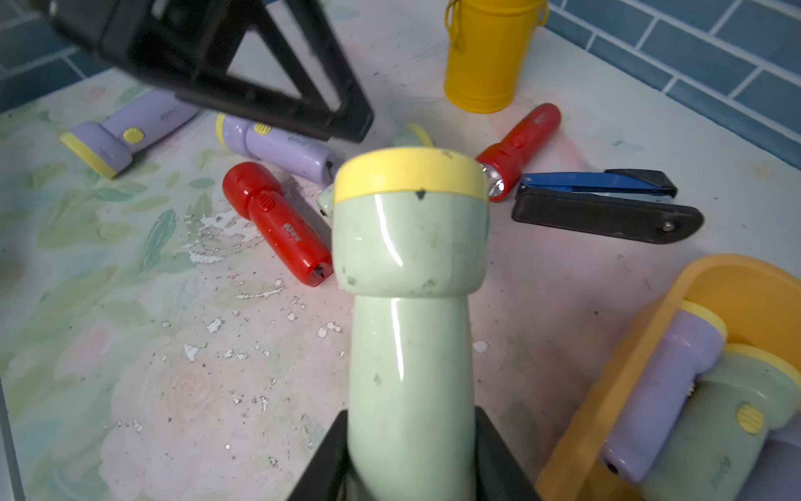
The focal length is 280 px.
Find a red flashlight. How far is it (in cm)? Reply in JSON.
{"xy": [251, 188], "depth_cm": 24.7}
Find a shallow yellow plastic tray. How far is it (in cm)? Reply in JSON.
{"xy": [732, 284], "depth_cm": 19.6}
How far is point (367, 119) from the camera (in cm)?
12.5
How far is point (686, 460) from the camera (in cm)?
16.9
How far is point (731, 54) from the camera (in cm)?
33.6
